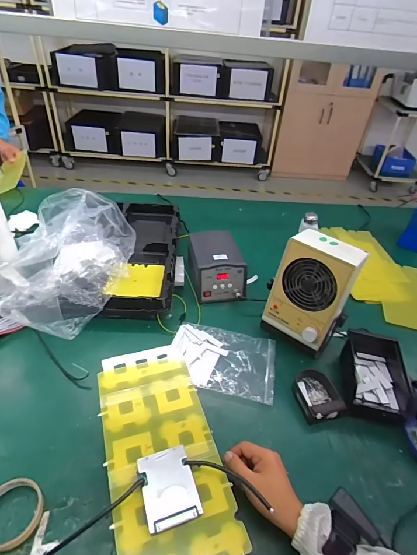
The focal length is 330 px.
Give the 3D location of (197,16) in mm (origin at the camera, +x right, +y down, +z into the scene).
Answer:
(-16, -368, 465)

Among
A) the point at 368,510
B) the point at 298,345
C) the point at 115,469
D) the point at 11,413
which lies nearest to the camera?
the point at 115,469

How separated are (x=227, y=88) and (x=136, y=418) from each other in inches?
101.59

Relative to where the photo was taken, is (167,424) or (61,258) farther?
(61,258)

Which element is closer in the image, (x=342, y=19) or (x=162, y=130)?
(x=342, y=19)

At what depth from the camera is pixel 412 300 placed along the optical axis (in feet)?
3.06

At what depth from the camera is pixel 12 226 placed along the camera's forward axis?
102.9cm

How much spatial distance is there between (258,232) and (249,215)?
8.1 centimetres

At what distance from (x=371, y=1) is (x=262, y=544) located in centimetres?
76.0

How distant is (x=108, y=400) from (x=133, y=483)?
0.401 feet

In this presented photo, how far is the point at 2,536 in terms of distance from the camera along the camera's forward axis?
45.1cm

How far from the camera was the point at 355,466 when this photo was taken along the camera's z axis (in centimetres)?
56.8

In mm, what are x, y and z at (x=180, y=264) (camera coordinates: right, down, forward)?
(-77, -35, 923)

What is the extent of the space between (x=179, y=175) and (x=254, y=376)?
7.975ft

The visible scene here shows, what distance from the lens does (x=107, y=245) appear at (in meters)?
0.81

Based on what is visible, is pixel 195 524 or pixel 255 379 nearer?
pixel 195 524

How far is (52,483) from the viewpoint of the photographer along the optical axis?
51.5cm

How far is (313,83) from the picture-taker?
7.824 ft

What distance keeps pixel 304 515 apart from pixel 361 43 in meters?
0.67

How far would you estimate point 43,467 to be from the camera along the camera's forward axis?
533 mm

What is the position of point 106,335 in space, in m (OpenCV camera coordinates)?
(-0.230, 0.131, 0.743)

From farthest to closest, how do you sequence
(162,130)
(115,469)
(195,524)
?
(162,130), (115,469), (195,524)

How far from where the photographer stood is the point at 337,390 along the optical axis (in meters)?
0.66
